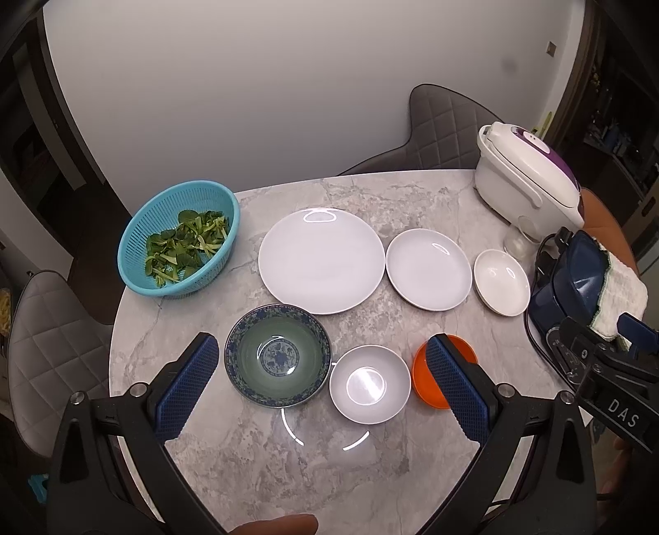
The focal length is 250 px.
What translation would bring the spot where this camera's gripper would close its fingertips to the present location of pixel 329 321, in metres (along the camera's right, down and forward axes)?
(0.012, 0.056, 0.273)

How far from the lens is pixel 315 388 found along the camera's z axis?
0.996 ft

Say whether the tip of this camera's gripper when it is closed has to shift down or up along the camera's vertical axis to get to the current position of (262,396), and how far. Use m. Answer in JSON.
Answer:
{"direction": "down", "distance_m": 0.141}

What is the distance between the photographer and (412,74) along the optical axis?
710 mm

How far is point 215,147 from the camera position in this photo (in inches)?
31.95

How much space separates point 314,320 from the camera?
0.352 metres

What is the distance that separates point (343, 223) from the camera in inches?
20.05

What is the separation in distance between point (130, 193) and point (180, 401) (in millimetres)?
1146

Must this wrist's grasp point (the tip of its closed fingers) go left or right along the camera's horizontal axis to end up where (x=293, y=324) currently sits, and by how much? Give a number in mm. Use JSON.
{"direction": "left", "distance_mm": 43}

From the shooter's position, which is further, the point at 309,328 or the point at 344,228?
the point at 344,228

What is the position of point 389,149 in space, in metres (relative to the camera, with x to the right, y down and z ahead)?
(0.293, -0.505, 1.008)

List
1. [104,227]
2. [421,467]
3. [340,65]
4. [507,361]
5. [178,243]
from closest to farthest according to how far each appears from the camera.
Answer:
[421,467] → [507,361] → [178,243] → [340,65] → [104,227]

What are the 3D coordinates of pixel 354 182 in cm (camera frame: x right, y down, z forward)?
(7.6, -19.5, 58.0)

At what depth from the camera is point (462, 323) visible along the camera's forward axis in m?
0.395

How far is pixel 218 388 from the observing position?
1.118 ft

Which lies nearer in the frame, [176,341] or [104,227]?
[176,341]

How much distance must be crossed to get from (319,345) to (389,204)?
346 mm

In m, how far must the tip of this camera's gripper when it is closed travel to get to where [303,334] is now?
0.246

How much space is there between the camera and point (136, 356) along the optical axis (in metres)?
0.355

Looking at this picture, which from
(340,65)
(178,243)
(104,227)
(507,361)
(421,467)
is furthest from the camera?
(104,227)

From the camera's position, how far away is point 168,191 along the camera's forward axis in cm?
45.0

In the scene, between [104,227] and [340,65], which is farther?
[104,227]

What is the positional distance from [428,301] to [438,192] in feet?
0.998

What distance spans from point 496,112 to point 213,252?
1.354 metres

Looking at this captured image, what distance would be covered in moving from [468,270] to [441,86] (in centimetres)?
76.0

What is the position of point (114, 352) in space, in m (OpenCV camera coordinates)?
(-0.404, 0.170, 0.354)

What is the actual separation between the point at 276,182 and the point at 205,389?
0.874 meters
